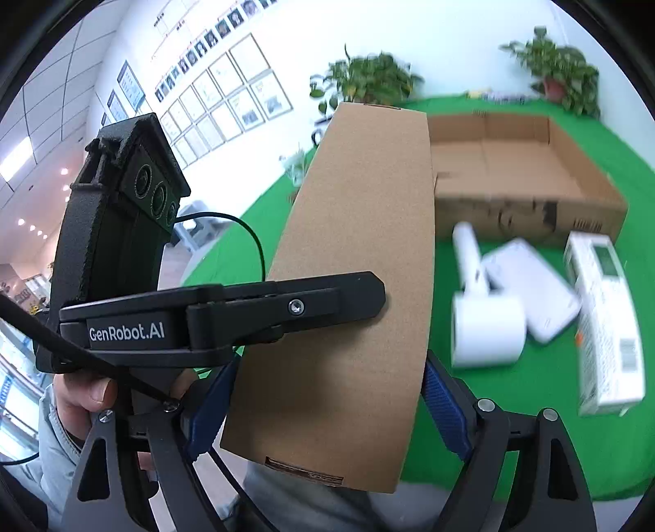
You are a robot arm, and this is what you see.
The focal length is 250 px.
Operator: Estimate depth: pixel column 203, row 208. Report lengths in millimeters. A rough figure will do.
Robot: 2402
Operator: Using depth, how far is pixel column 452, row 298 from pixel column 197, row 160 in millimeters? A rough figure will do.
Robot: 2525
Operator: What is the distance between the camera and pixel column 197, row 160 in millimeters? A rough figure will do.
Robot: 1964
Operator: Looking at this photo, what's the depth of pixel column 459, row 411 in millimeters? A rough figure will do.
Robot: 68
